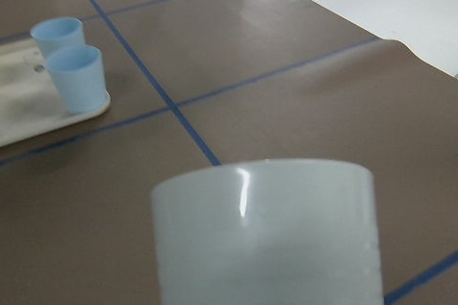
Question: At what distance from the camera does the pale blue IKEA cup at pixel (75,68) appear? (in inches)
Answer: approximately 25.7 in

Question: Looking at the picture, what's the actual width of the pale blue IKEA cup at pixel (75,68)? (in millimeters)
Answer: approximately 65 mm

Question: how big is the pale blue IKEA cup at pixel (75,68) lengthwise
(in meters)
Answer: approximately 0.097 m

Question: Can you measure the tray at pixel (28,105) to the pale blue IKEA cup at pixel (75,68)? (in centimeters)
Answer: approximately 10.2 cm

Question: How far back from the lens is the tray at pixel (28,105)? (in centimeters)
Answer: approximately 68.3 cm

